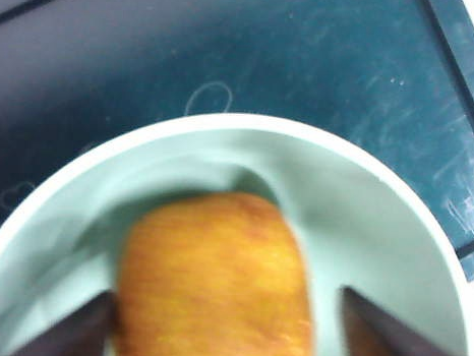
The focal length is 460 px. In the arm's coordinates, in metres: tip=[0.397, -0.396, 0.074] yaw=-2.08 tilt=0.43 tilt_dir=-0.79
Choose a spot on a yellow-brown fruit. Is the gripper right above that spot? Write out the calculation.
Yellow-brown fruit: at (215, 312)
Spot straight below the gripper: (231, 300)
Offset right in the picture: about -0.005 m
Offset up in the picture: about -0.002 m
Picture right, in the arm's axes = (cos(yaw), sin(yaw)) = (cos(-2.08), sin(-2.08)) = (-0.487, -0.873)
Picture up, in the arm's axes = (-sin(yaw), cos(yaw)) = (0.873, -0.487)
Move = offset right * picture right + offset up * picture up = -0.005 * (-0.487, -0.873) + (-0.002) * (0.873, -0.487) = (0.001, 0.005) m
New position = tip + move = (0.397, -0.396) + (0.001, 0.005) = (0.398, -0.391) m
Distance to move = sqrt(0.001^2 + 0.005^2) = 0.005 m
Lined up (within 0.02 m)? 0.005 < 0.02, so yes
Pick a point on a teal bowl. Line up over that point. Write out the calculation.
Teal bowl: at (403, 250)
Spot straight below the gripper: (231, 300)
Offset right in the picture: about 0.047 m
Offset up in the picture: about 0.012 m
Picture right, in the arm's axes = (cos(yaw), sin(yaw)) = (cos(-2.08), sin(-2.08)) = (-0.487, -0.873)
Picture up, in the arm's axes = (-sin(yaw), cos(yaw)) = (0.873, -0.487)
Move = offset right * picture right + offset up * picture up = 0.047 * (-0.487, -0.873) + 0.012 * (0.873, -0.487) = (-0.012, -0.047) m
New position = tip + move = (0.397, -0.396) + (-0.012, -0.047) = (0.385, -0.443) m
Distance to move = sqrt((-0.012)^2 + (-0.047)^2) = 0.049 m
Lined up already (within 0.02 m)? 0.049 >= 0.02, so no
